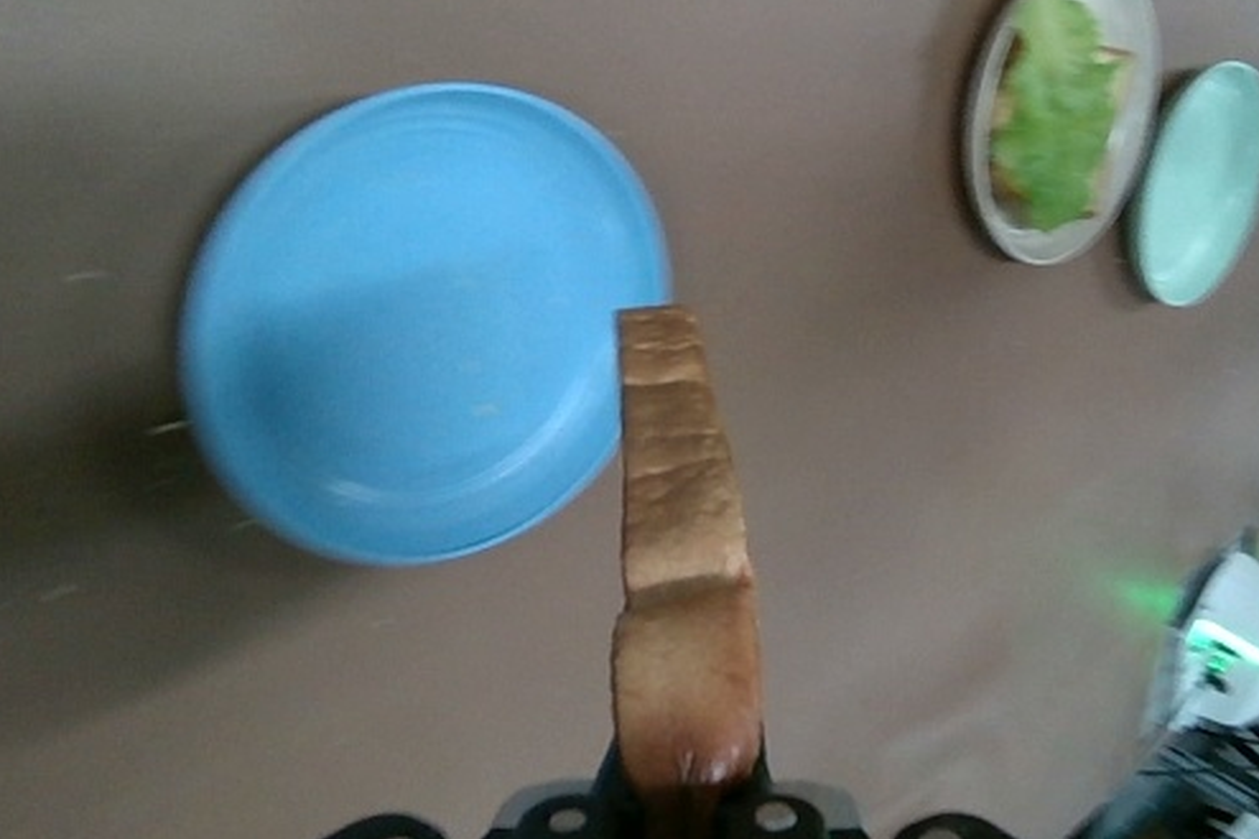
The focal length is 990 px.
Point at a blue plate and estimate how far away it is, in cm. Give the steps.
Position in the image: (414, 314)
Edges: (332, 557), (501, 86)
Size in pixels = sqrt((501 - 332)^2 + (557 - 86)^2) = 500 px
Actual size ≈ 19.7 cm
Distance = focal length * actual size / size in pixels = 990 * 19.7 / 500 = 39.0 cm
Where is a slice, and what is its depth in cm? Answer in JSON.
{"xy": [679, 585], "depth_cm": 13.5}
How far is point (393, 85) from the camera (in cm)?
37.6
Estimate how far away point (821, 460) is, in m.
0.61
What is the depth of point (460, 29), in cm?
38.7
